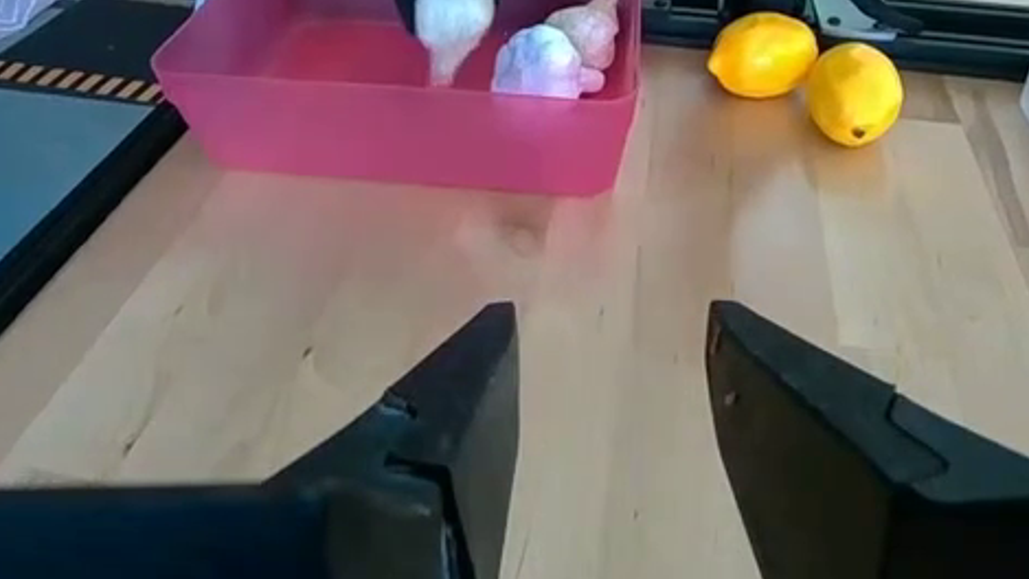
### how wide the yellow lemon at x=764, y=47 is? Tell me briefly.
Probably around 6.6 cm.

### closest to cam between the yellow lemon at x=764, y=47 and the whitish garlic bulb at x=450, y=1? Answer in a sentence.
The whitish garlic bulb is closer.

